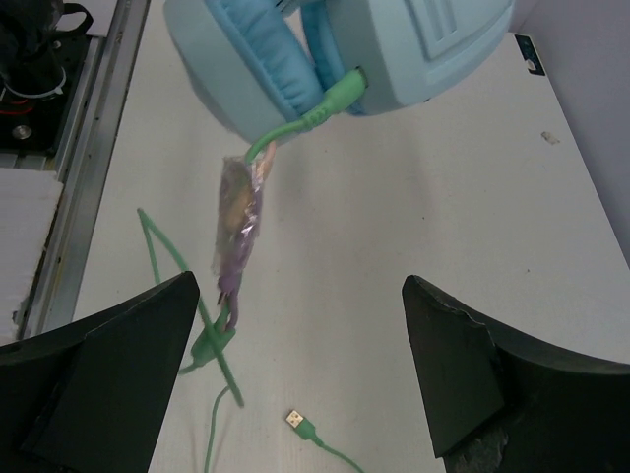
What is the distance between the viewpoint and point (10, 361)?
65 mm

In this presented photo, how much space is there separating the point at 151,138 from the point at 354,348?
1.159 feet

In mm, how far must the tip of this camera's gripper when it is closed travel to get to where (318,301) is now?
283

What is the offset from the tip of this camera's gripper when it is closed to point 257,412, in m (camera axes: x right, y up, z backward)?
(-0.049, -0.146, -0.217)

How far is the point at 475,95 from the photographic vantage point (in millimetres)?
641

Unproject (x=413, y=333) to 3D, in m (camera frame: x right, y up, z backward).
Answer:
(0.036, -0.033, -0.139)

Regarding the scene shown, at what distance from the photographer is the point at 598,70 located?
24.12 inches

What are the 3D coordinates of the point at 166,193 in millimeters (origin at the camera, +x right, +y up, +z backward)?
(-174, 57, -450)

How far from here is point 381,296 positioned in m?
0.445

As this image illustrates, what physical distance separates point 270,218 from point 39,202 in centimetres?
25.1

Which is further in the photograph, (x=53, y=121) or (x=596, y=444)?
(x=53, y=121)

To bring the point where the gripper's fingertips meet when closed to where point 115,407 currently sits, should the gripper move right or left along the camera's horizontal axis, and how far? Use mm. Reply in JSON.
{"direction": "left", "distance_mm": 41}

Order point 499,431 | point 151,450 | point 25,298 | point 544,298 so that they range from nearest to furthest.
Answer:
point 499,431, point 151,450, point 25,298, point 544,298

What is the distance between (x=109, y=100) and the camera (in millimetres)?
503

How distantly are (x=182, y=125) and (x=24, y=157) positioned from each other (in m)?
0.181

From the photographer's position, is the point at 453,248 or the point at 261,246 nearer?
the point at 261,246

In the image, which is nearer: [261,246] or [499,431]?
[499,431]

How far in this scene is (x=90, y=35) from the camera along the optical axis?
0.534 meters

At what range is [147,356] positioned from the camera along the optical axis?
10.8cm

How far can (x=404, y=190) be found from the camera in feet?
1.706

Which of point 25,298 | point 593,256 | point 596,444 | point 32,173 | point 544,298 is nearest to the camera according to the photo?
point 596,444

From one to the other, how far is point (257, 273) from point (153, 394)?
1.039 feet

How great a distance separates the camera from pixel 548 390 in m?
0.061

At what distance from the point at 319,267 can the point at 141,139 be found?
273mm

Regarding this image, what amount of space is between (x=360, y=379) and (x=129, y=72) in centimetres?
50.3

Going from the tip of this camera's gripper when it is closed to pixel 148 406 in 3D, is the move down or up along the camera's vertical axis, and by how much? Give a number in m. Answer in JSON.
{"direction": "down", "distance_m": 0.030}

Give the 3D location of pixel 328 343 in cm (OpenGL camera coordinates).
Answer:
(1.4, -10.7, -40.9)
